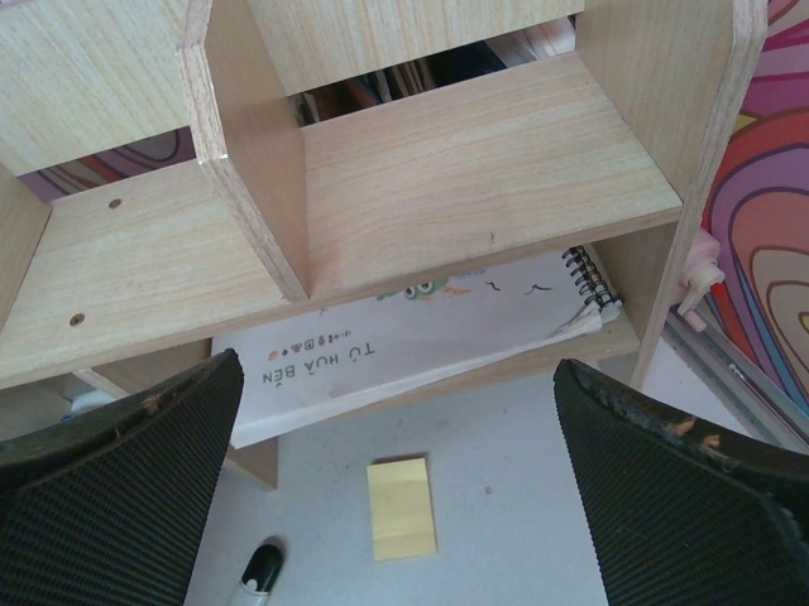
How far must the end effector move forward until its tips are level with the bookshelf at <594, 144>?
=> 15.4cm.
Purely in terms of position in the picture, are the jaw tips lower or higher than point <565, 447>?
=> Higher.
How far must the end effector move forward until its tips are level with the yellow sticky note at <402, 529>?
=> 4.1cm.
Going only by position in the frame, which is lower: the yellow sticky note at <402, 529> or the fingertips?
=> The yellow sticky note at <402, 529>.
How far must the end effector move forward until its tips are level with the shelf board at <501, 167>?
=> 14.9cm.
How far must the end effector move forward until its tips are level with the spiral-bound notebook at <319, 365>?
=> 11.4cm.
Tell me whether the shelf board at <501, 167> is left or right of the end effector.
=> Right.
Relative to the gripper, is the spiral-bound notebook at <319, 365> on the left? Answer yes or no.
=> Yes.
